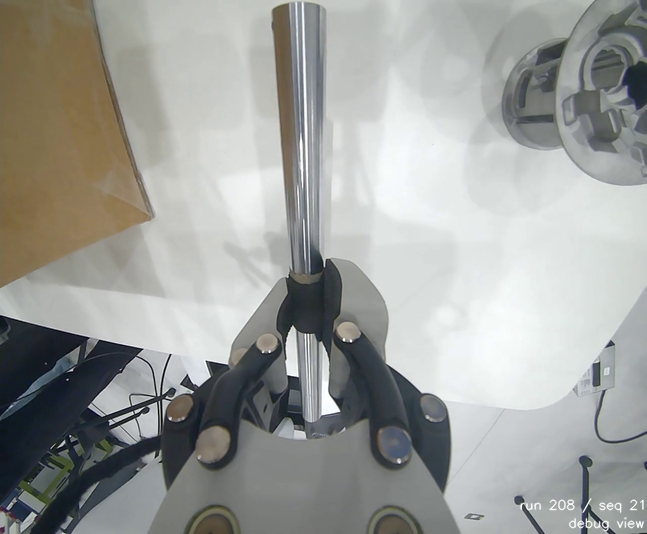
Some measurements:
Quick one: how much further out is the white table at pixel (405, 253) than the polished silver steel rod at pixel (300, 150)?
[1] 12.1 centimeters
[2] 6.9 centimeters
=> [2]
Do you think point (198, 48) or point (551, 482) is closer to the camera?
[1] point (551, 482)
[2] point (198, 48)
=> [2]
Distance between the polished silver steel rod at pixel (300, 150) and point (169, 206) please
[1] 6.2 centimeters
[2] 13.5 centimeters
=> [2]
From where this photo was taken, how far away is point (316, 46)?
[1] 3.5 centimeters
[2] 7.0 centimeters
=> [2]
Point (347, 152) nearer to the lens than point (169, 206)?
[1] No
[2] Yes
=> [2]
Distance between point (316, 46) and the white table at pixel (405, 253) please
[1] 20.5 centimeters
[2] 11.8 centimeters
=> [2]
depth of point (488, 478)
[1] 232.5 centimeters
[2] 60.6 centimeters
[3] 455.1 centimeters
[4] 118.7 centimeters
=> [4]
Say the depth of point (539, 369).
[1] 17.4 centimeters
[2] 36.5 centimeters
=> [1]
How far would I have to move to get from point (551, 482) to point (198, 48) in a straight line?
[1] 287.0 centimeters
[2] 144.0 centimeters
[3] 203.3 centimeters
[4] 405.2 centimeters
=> [3]
